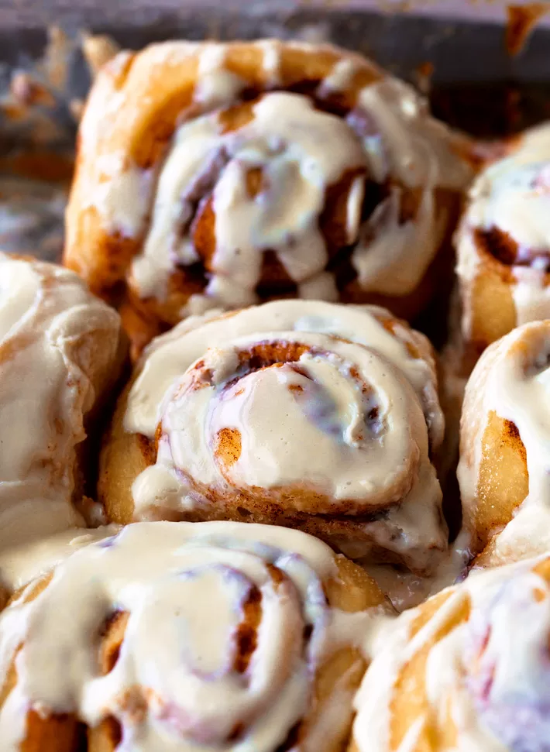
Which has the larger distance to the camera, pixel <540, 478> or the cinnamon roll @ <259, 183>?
The cinnamon roll @ <259, 183> is further away.
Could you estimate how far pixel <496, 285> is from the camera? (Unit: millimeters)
Somewhere near 247mm.
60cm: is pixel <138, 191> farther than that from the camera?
No
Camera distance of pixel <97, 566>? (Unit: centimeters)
19.2cm or so.
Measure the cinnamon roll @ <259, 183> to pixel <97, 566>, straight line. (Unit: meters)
Roughly 0.095m in a straight line.
